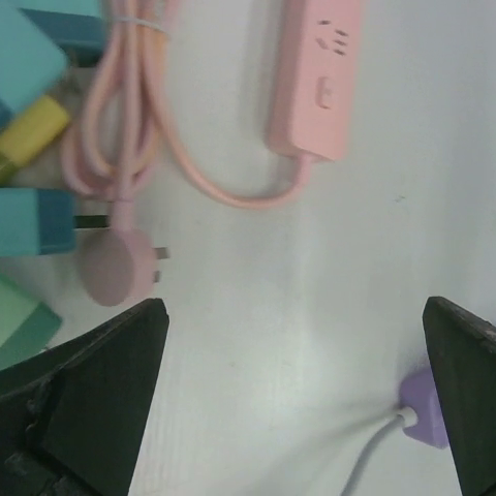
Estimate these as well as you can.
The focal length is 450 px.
Question: Would an arrow drawn from the gripper pointing away from the teal plug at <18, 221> aim to the left or right?
Answer: Right

Question: To swap the places of the pink power strip at <310, 123> and the purple power strip at <420, 397>, which way in the image must the pink power strip at <310, 123> move, left or right?
Answer: Right

Question: If a tool must reach the teal plug from the side facing the purple power strip at <420, 397>, is that right or left, from the camera's view?
Answer: Right

Question: For an observer way out past the teal plug and the purple power strip at <420, 397>, facing the camera, which would be the background object, the purple power strip at <420, 397> or the teal plug?
Answer: The teal plug

